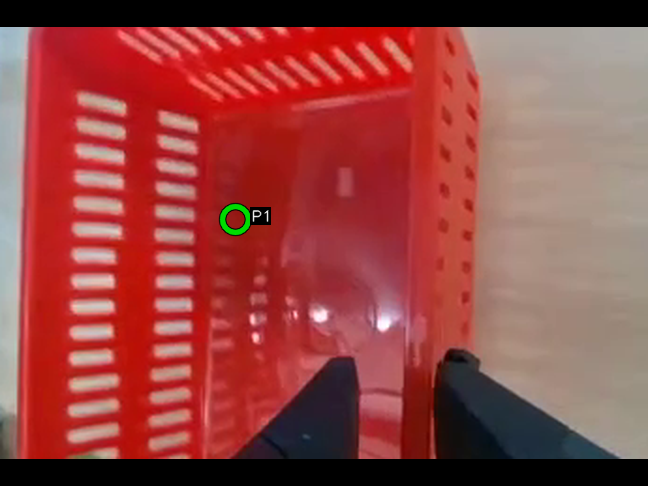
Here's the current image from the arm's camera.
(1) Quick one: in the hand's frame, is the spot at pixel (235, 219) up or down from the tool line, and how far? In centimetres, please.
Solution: 0.4 up
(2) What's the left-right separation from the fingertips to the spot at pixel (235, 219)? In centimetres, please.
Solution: 4.4 left
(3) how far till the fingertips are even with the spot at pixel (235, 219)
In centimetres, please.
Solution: 9.5
